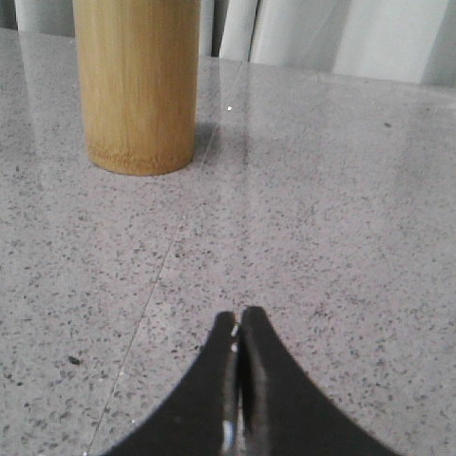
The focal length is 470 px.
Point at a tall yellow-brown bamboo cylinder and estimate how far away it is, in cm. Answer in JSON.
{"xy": [137, 85], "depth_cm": 29.1}
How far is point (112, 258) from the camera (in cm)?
24.6
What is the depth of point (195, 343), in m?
0.202
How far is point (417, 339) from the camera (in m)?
0.218
